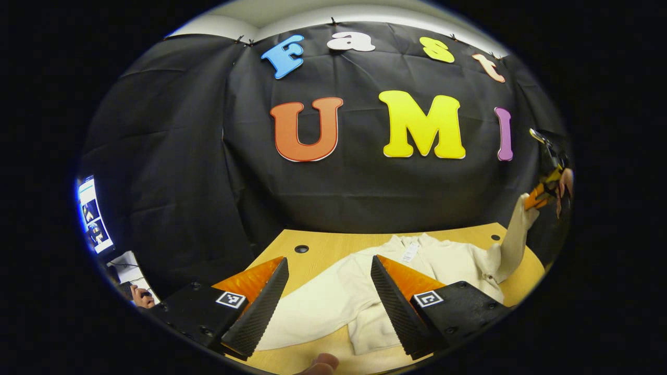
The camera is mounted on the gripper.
Q: Tell me the distance between the cream garment at (442, 260) and the wooden counter at (333, 249). Reply in plain English.
A: Between the cream garment at (442, 260) and the wooden counter at (333, 249), the distance is 37.5 centimeters.
Q: Tell me the distance between point (268, 183) and point (230, 216). Reply in plain English.
A: Between point (268, 183) and point (230, 216), the distance is 27.6 centimeters.
Q: Tell me the distance between point (268, 218) and point (406, 142). Reply in plain English.
A: Between point (268, 218) and point (406, 142), the distance is 69.5 centimeters.
